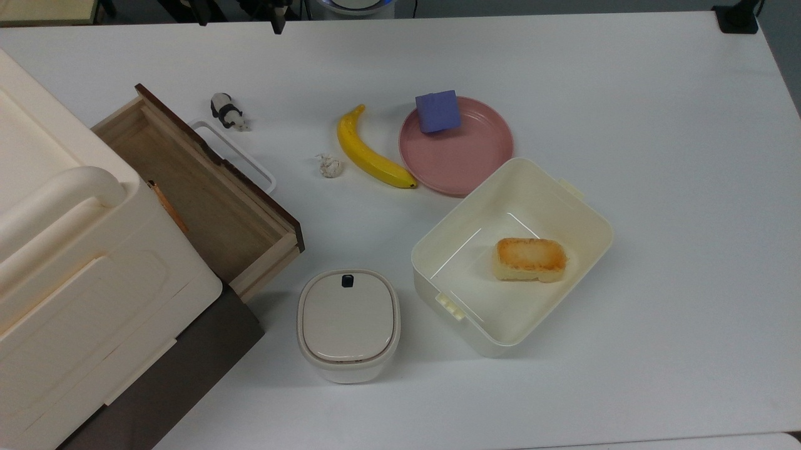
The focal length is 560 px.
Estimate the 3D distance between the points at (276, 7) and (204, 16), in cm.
10.2
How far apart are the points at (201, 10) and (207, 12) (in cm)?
1.3
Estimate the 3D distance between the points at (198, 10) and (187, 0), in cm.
1.5
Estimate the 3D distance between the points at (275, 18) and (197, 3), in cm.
9.4
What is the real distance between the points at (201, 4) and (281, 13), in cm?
9.9
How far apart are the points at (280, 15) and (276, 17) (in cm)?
0.6
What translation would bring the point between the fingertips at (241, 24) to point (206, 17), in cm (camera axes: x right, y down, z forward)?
-4.1, -1.0, 0.2
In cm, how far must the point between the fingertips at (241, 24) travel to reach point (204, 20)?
4.3
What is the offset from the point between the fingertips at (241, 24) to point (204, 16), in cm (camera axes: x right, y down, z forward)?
-4.2, -0.9, -0.2
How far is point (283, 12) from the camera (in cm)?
61.7
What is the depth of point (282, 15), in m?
0.616
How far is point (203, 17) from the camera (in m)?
0.640
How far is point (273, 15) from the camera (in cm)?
61.1
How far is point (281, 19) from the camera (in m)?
0.616
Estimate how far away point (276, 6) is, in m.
0.599
